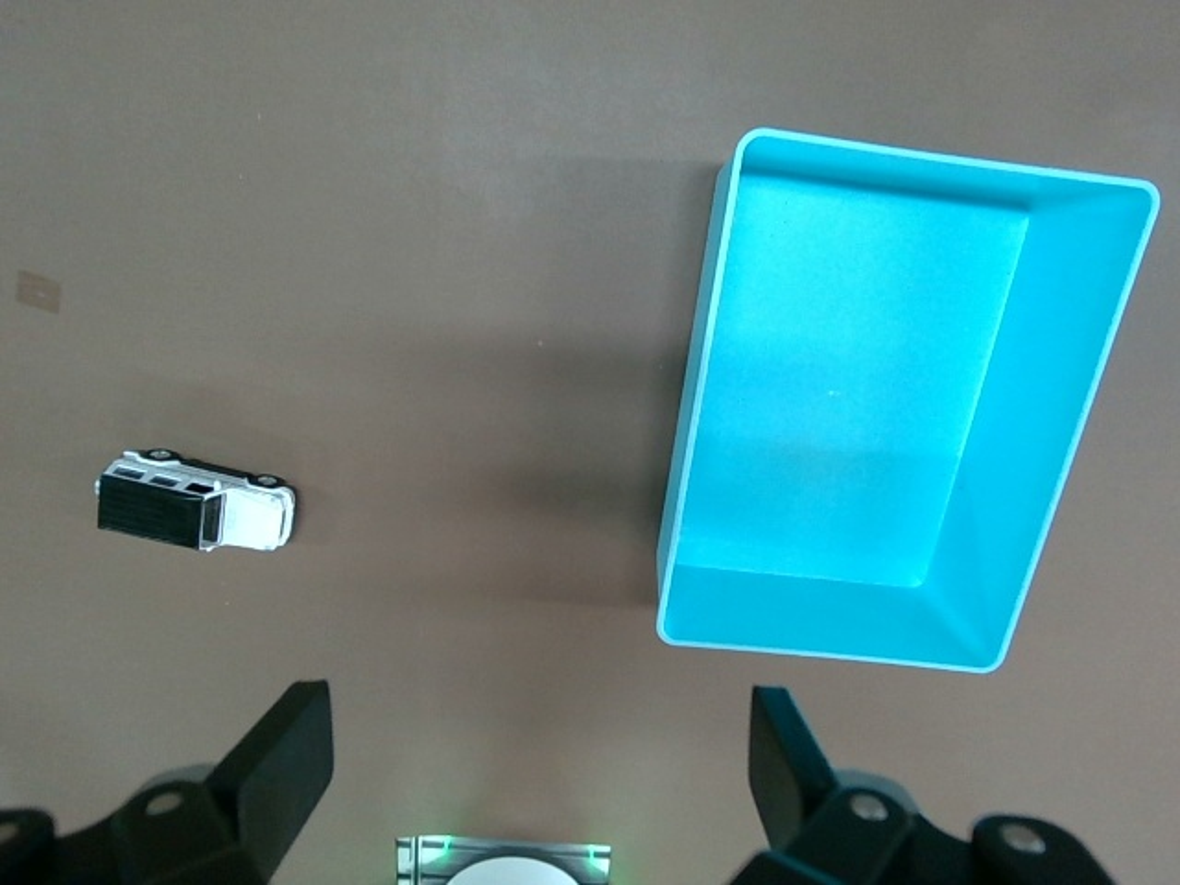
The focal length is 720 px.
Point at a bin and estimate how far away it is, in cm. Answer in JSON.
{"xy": [1088, 369], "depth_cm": 42.3}
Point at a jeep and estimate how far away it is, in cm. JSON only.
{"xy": [196, 507], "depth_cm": 49.5}
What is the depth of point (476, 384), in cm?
52.1
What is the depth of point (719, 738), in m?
0.618
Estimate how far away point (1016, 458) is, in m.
0.479
